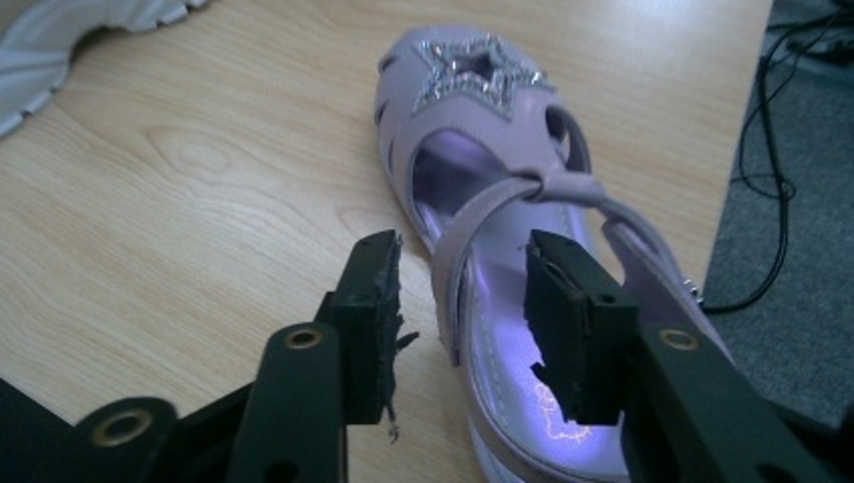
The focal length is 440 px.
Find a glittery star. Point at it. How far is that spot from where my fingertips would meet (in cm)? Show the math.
Where the fingertips would meet: at (460, 274), depth ≈ 11.2 cm
Glittery star: at (476, 71), depth ≈ 14.2 cm
Forward = object depth - fingertip depth = 14.2 - 11.2 = 3.0 cm
Right of the fingertips ≈ 0.8 cm
Down from the fingertips ≈ -6.4 cm
Straight-line distance = √(forward² + right² + down²) = √(3.0² + 0.8² + (-6.4)²) = 7.1 cm
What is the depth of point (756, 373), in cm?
72.9
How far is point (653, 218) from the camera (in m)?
0.173
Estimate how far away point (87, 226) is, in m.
0.174
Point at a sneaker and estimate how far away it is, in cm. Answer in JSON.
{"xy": [43, 25], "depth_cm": 18.8}
